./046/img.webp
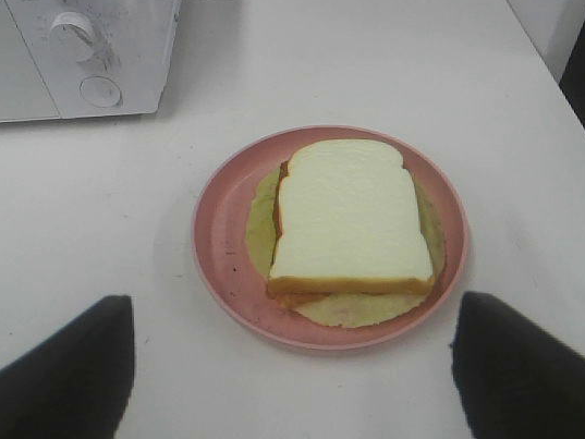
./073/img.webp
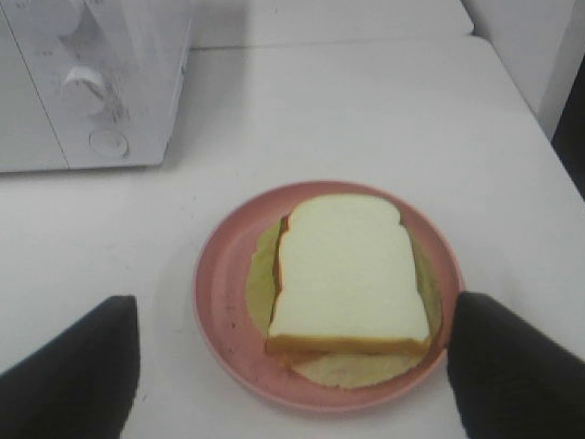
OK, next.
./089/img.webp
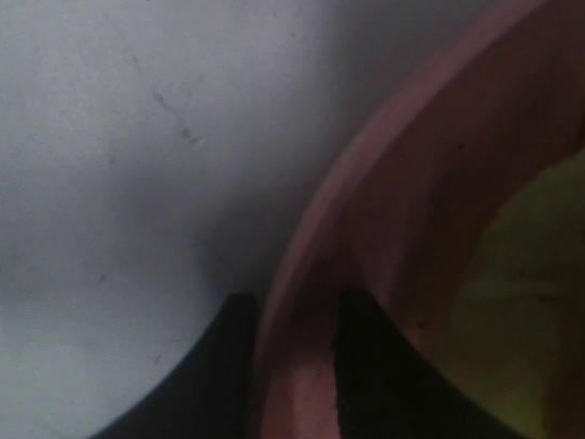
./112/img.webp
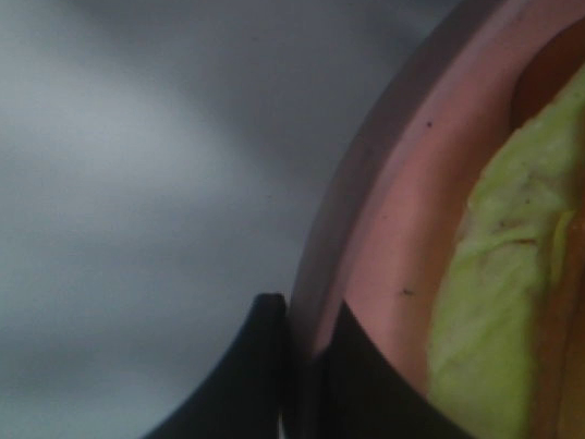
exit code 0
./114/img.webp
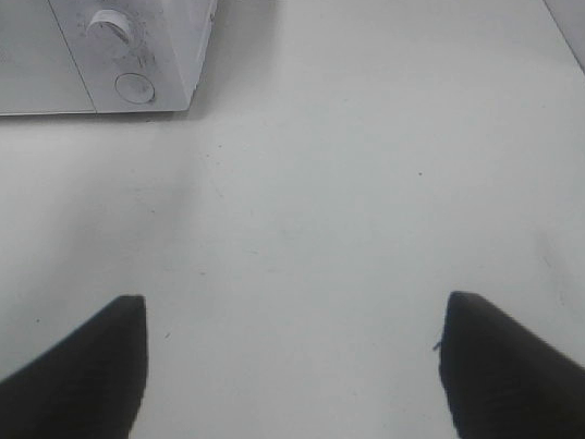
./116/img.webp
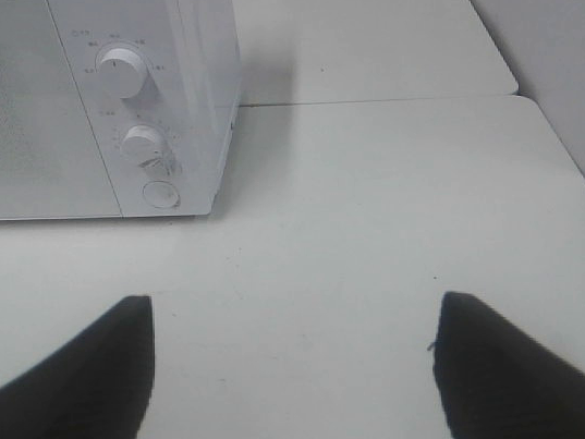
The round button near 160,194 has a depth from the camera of 54.2 centimeters.
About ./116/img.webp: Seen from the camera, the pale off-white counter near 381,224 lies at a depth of 55.4 centimeters.
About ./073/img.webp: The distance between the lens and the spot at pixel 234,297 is 44.7 centimeters.
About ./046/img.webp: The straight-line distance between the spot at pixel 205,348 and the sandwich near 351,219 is 13.7 centimeters.
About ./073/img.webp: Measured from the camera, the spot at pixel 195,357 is 41.6 centimeters away.
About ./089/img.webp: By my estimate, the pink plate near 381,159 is 10.0 centimeters from the camera.
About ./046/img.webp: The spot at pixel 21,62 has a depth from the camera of 47.2 centimeters.
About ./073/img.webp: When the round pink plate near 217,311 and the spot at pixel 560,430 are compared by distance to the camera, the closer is the spot at pixel 560,430.
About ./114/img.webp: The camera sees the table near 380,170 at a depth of 48.5 centimeters.
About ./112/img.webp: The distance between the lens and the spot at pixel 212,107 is 22.2 centimeters.
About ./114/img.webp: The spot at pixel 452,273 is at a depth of 41.4 centimeters.
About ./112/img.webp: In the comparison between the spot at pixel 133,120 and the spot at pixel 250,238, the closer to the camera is the spot at pixel 133,120.
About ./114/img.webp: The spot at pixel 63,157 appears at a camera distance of 52.2 centimeters.
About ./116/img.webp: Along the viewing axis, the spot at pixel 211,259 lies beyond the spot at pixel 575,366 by 11.0 centimeters.
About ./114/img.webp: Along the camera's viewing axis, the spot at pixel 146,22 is 45.2 centimeters out.
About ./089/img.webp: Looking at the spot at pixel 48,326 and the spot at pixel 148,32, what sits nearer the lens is the spot at pixel 148,32.
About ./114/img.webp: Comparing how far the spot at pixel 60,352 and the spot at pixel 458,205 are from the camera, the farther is the spot at pixel 458,205.
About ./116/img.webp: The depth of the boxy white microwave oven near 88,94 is 46.6 centimeters.
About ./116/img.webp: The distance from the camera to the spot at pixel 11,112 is 48.4 centimeters.
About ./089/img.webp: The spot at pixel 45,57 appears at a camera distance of 9.9 centimeters.
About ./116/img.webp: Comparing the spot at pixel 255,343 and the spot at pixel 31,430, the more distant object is the spot at pixel 255,343.
